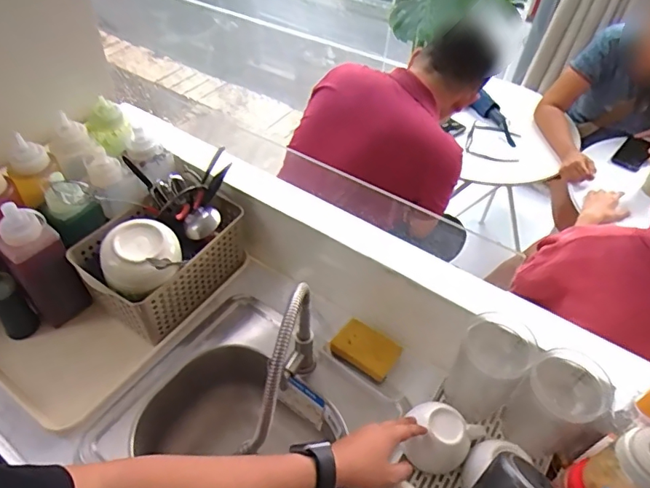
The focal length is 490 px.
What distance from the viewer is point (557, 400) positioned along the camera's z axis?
2.062ft

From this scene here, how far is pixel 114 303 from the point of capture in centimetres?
75.0

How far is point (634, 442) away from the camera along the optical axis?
0.531 meters

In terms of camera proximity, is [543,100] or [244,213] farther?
[543,100]

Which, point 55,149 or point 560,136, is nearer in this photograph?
point 55,149

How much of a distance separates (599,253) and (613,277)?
49 mm

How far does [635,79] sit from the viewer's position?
1.438 metres

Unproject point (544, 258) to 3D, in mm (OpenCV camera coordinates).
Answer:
(459, 31, 1074)

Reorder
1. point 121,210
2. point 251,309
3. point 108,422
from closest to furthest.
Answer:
1. point 108,422
2. point 121,210
3. point 251,309

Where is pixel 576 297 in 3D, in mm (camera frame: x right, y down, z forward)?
(489, 105, 1007)

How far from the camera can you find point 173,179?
820 millimetres

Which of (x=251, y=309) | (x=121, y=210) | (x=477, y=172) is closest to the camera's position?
(x=121, y=210)

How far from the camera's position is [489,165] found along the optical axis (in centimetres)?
144.5

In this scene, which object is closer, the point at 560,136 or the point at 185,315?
the point at 185,315

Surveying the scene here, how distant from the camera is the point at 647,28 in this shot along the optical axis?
1.386 metres

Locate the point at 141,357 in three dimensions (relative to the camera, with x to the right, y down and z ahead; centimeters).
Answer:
(-30.1, 18.6, 78.7)

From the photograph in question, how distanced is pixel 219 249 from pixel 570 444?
57.9cm

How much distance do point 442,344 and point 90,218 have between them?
59.5 centimetres

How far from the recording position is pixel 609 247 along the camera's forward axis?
0.960 meters

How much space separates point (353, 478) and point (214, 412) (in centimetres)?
37.8

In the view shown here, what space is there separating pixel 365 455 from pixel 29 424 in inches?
19.50

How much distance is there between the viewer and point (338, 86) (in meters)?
1.117

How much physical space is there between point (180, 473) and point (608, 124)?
1.596 metres
